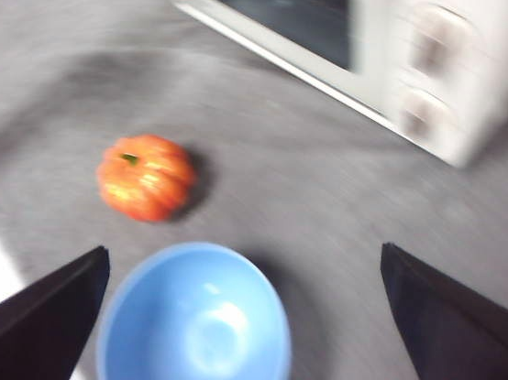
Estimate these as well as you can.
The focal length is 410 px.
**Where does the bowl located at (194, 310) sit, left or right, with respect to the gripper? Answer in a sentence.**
To bring the tool in line with the bowl located at (194, 310), nudge it left.

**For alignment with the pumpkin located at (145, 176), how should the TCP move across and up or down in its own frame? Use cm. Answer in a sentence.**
The sideways and vertical offset from the gripper's axis to the pumpkin located at (145, 176) is 8.9 cm to the left and 7.6 cm down.

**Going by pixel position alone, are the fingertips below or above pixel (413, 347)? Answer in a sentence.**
The fingertips appear above pixel (413, 347) in the photo.

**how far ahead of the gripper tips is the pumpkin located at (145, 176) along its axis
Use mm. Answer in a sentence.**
Depth-wise, along the approach, the pumpkin located at (145, 176) lies in front of the fingers by 235 mm.

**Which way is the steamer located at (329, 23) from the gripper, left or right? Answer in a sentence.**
With the gripper as reference, the steamer located at (329, 23) sits to the right.

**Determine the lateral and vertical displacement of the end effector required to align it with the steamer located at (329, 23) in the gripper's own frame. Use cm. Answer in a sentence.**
To center the steamer located at (329, 23) on the tool axis, the gripper moves 6.7 cm to the right and 5.4 cm up.

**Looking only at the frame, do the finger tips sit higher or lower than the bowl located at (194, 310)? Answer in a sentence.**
In the frame, the finger tips appear higher than the bowl located at (194, 310).

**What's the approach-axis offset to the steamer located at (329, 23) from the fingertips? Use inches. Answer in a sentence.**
The approach-axis offset between the TCP and the steamer located at (329, 23) is 9.5 in.

